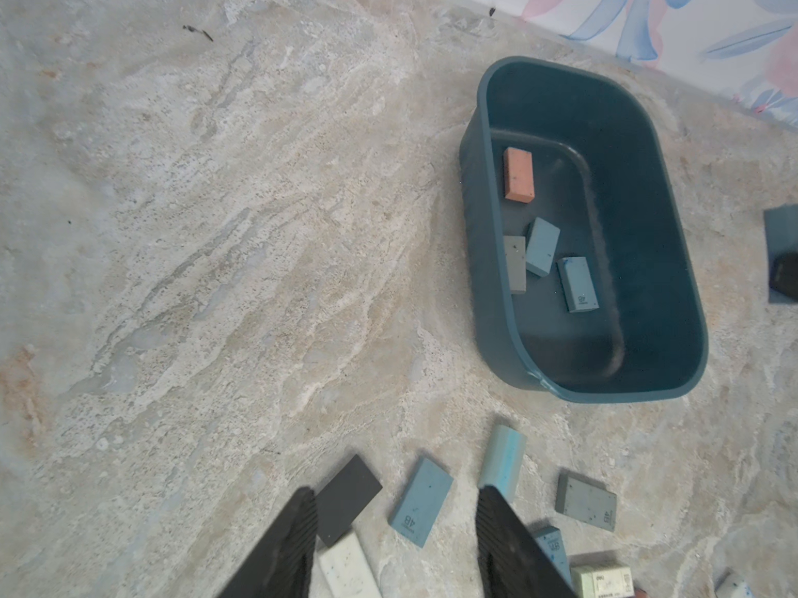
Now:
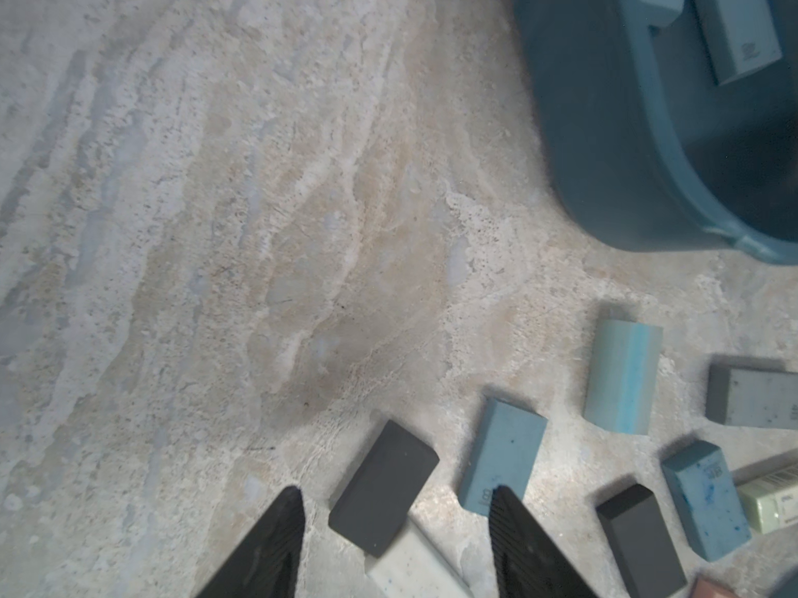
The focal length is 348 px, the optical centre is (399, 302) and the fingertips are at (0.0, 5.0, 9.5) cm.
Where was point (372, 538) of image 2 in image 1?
[327, 531]
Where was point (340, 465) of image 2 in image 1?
[317, 477]
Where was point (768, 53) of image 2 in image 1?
[591, 304]
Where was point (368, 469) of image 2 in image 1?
[335, 484]
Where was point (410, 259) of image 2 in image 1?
[390, 358]
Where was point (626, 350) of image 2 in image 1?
[504, 444]
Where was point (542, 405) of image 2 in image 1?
[452, 471]
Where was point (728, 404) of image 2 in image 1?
[565, 500]
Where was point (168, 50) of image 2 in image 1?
[292, 219]
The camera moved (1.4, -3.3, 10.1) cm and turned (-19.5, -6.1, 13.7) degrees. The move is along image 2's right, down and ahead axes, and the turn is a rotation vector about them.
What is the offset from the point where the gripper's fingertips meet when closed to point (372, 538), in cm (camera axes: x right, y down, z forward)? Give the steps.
Match in image 1: (327, 531)
Lens distortion: small
Corrected for the turn = (327, 531) rotated by (19.5, 6.1, -13.7) degrees = (407, 392)
Parallax in y = 392 - 538 = -146 px
Pixels from centre = 392 - 302 = 90 px
Depth = (focal length * move down - pixels from centre * move ahead) / parallax = (348 * (-3.3) - 90 * 10.1) / (-146) = (-1148.4 - 909) / (-146) = -2057.4 / (-146) = 14.1 cm
Right of the camera ~ -1.1 cm
Down from the camera ~ 9.0 cm
From the fingertips = (right, down, depth) - fingertips = (-1.1, 9.0, 14.1) - (0.0, 5.0, 9.5) = (-1.1, 4.0, 4.6) cm
Is that point where the fingertips would close? no
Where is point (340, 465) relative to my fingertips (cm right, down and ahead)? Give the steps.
Match in image 1: (317, 477)
Lens distortion: small
Corrected for the turn = (317, 477) rotated by (19.5, 6.1, -13.7) degrees = (387, 354)
Parallax in y = 354 - 465 = -111 px
Pixels from centre = 354 - 302 = 52 px
Depth = (focal length * move down - pixels from centre * move ahead) / parallax = (348 * (-3.3) - 52 * 10.1) / (-111) = (-1148.4 - 525.2) / (-111) = -1673.6 / (-111) = 15.1 cm
Right of the camera ~ -2.5 cm
Down from the camera ~ 6.6 cm
From the fingertips = (right, down, depth) - fingertips = (-2.5, 6.6, 15.1) - (0.0, 5.0, 9.5) = (-2.5, 1.6, 5.6) cm
Is that point where the fingertips would close? no
